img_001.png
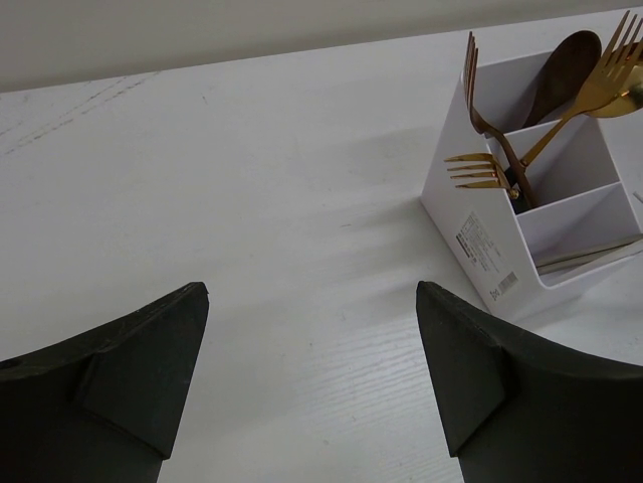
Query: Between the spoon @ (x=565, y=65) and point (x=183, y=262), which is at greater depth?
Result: Point (x=183, y=262).
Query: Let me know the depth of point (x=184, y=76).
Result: Approximately 0.461 metres.
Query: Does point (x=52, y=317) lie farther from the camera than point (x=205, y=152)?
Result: No.
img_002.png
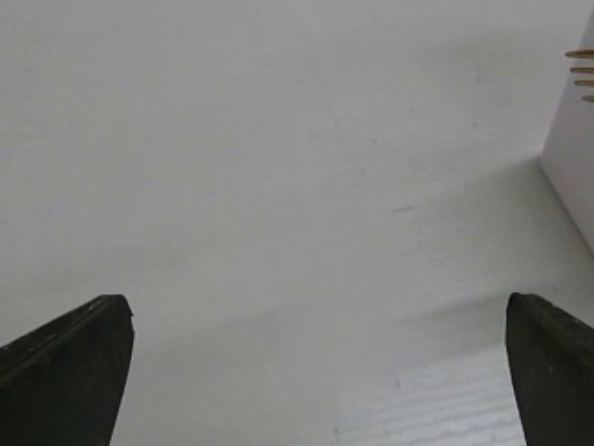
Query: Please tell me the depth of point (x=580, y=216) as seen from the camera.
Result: Approximately 0.334 metres.
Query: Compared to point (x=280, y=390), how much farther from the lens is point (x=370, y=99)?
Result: Approximately 0.083 metres.
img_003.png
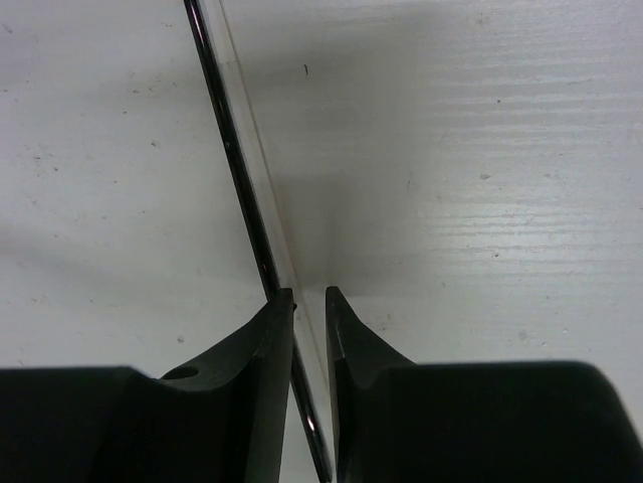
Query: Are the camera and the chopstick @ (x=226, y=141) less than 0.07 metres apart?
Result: No.
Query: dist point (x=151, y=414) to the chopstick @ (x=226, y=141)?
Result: Approximately 0.110 metres.
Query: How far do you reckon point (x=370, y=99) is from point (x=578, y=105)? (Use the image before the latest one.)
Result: Approximately 0.117 metres.
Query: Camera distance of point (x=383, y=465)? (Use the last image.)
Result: Approximately 0.032 metres.
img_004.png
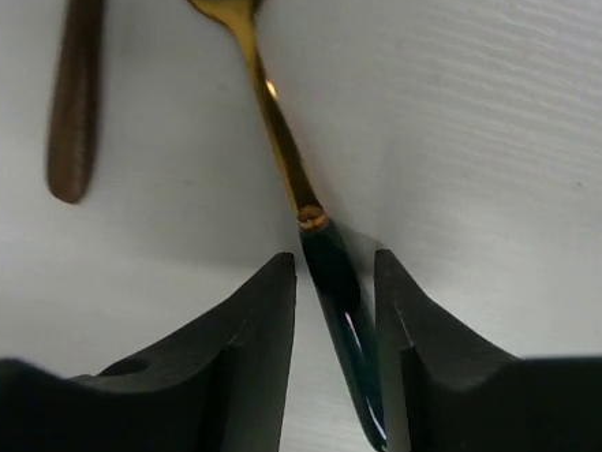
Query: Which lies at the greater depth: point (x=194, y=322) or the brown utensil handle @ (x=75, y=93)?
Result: The brown utensil handle @ (x=75, y=93).
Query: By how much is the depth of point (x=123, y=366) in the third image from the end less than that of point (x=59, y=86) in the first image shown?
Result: 0.296 metres.
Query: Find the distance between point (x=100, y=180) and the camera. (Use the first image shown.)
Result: Approximately 0.376 metres.
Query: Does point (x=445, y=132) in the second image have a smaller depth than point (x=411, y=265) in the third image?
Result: No.
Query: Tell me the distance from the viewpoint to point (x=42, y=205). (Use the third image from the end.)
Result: Approximately 0.359 metres.
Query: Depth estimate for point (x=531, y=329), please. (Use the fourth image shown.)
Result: Approximately 0.155 metres.
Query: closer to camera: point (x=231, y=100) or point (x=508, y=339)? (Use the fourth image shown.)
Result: Point (x=231, y=100).
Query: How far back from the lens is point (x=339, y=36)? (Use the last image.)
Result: Approximately 0.123 metres.
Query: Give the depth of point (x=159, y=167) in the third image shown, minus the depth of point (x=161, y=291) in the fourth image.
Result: -0.027 metres.
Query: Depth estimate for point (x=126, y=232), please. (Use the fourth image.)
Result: Approximately 0.160 metres.
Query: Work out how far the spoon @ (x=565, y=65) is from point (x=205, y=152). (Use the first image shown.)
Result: Approximately 0.320 metres.
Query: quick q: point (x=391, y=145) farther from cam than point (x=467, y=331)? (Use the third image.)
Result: No.
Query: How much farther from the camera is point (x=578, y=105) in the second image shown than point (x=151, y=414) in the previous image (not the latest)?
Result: 0.271 metres.
